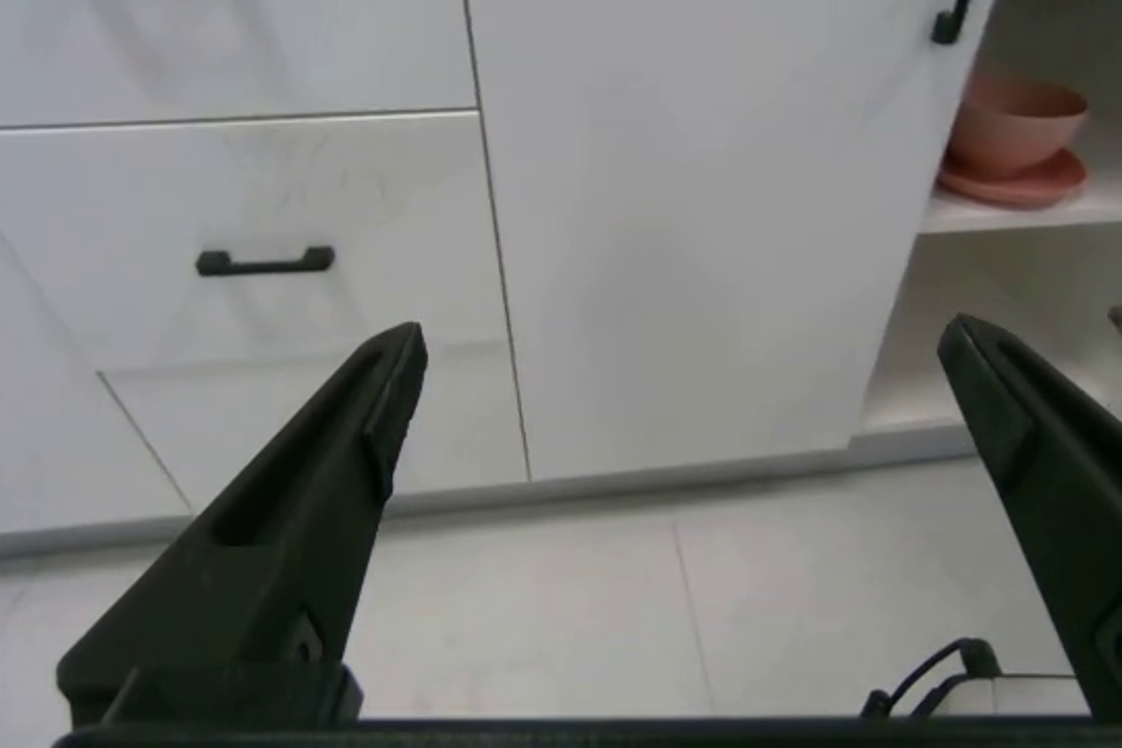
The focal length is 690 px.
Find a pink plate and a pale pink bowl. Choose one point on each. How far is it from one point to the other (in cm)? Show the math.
Pink plate: at (1037, 188), depth ≈ 68.5 cm
Pale pink bowl: at (1004, 138), depth ≈ 67.5 cm
Offset across the image ≈ 6.0 cm
Depth offset = 68.5 - 67.5 = 1.0 cm
Straight-line distance = √(offset across the image² + depth offset²) = √(6.0² + 1.0²) = 6.1 cm
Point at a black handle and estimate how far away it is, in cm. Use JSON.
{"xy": [215, 262], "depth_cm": 53.8}
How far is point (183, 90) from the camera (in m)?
0.472
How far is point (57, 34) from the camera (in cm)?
44.2
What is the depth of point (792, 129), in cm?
55.1
